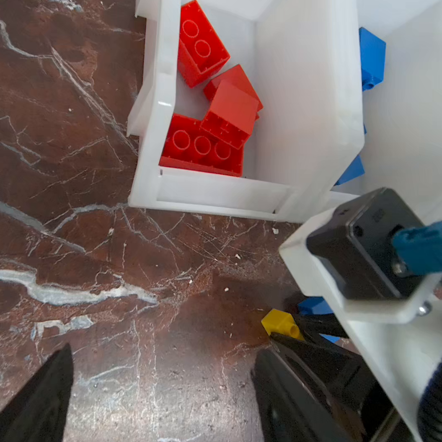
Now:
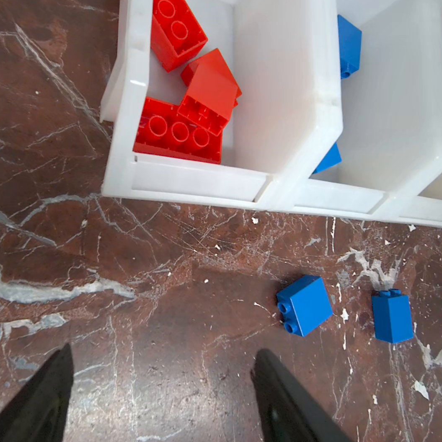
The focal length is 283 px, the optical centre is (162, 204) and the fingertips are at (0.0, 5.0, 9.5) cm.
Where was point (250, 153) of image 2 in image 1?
[271, 166]
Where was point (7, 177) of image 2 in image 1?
[42, 188]
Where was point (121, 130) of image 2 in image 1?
[148, 146]
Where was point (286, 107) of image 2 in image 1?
[307, 121]
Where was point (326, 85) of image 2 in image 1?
[348, 100]
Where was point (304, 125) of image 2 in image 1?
[325, 139]
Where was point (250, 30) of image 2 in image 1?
[271, 45]
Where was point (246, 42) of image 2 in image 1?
[267, 57]
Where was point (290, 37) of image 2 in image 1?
[311, 54]
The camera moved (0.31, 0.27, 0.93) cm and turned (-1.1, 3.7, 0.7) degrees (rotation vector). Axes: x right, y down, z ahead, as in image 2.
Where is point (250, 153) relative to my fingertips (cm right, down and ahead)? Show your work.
In image 1: (271, 166)
Lens distortion: small
Without the rotation = (271, 166) rotated by (1.1, -3.7, -0.7) degrees = (250, 160)
Disparity in y = 160 − 153 = 7 px, too small to triangulate
Estimated depth ≈ 21.2 cm
Right of the camera ≈ 6.6 cm
Down from the camera ≈ -3.6 cm
Offset = (right, down, depth) − fingertips = (6.6, -3.6, 21.2) − (0.0, 5.0, 9.5) = (6.6, -8.6, 11.7) cm
Is that point where the fingertips would close? no
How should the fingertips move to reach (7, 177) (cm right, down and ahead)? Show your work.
In image 1: (42, 188)
Lens distortion: small, but non-square pixels can throw off triangulation
Estimated depth ≈ 16.8 cm
Right of the camera = (x − centre x) × depth ÷ focal length = (7 − 162) × 16.8 ÷ 283 = -9.2 cm
Down from the camera = (y − centre y) × depth ÷ focal length = (177 − 204) × 16.8 ÷ 283 = -1.6 cm
Offset = (right, down, depth) − fingertips = (-9.2, -1.6, 16.8) − (0.0, 5.0, 9.5) = (-9.2, -6.6, 7.3) cm
Is that point where the fingertips would close? no
